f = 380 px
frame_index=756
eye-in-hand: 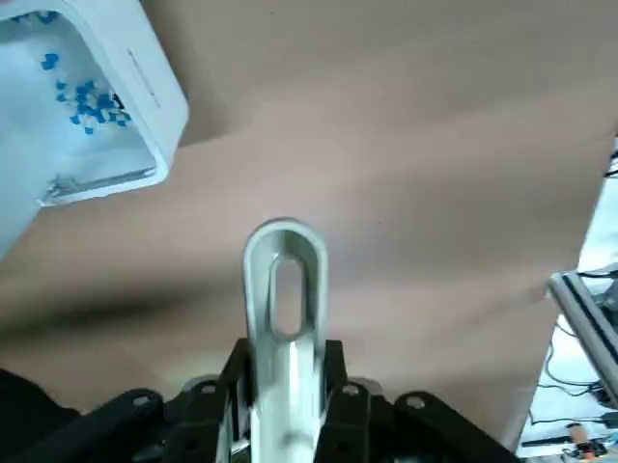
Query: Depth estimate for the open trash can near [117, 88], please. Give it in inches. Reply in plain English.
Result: It's about 10.7 in away.
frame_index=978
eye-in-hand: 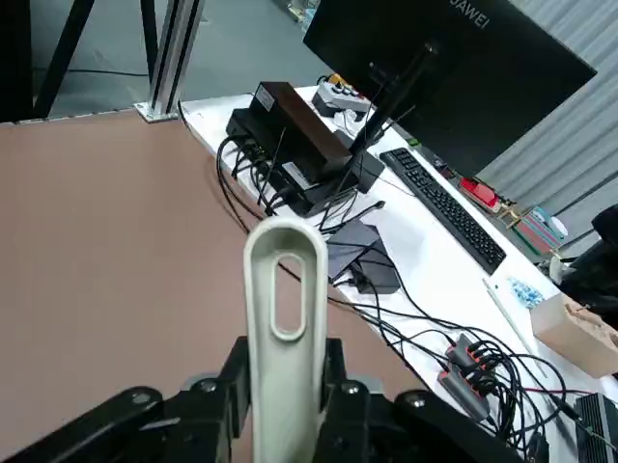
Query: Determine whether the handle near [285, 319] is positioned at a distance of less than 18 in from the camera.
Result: No
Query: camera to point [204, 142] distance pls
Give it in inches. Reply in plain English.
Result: Roughly 29.3 in from the viewpoint.
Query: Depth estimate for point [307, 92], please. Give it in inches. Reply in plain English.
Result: 42.9 in or so.
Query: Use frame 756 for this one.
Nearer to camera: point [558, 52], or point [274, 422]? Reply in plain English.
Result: Point [274, 422], I think.
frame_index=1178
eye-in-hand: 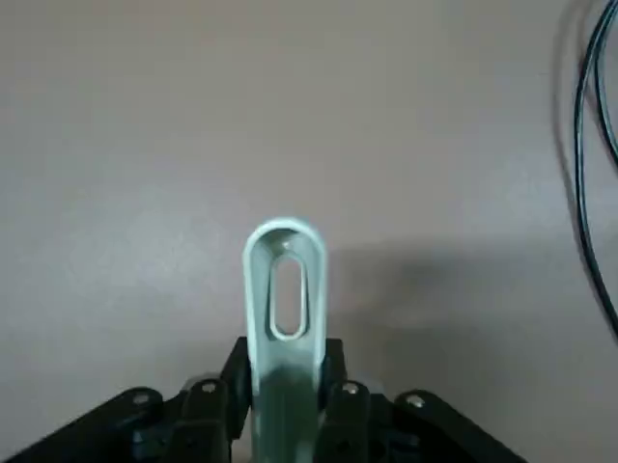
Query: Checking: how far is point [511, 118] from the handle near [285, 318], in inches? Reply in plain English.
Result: Somewhere around 9.0 in.
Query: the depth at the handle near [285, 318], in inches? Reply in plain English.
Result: Close to 10.6 in.
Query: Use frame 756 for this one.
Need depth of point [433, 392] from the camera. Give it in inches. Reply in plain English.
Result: Maybe 38.2 in.
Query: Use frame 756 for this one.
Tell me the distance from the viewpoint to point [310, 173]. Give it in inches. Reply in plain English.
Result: It's roughly 18.8 in from the lens.
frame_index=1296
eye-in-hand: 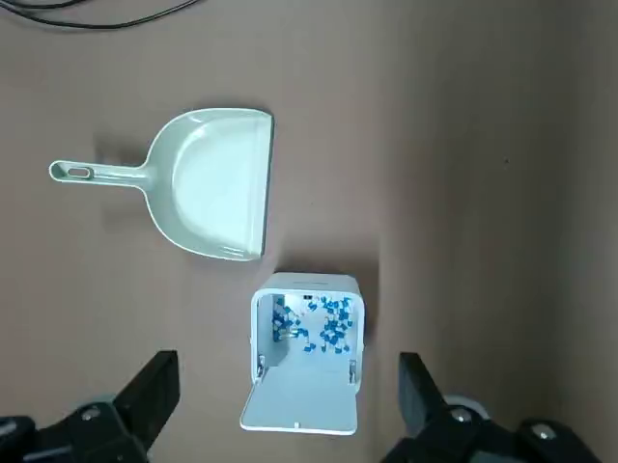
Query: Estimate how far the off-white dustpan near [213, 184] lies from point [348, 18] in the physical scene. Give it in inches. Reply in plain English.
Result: I get 12.7 in.
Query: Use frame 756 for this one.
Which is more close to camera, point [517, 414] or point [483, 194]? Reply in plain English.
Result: Point [483, 194] is in front.
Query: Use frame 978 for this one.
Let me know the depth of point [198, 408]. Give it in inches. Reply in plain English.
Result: 3.9 in.
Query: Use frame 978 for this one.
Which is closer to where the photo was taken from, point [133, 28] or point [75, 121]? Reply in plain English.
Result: Point [75, 121], it seems.
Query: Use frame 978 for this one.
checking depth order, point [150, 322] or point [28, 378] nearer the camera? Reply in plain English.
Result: It looks like point [28, 378] is nearer.
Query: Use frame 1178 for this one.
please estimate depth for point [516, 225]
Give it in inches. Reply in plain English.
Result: Depth: 10.9 in.
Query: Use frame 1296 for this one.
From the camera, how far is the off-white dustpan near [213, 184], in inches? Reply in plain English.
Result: I'd estimate 23.5 in.
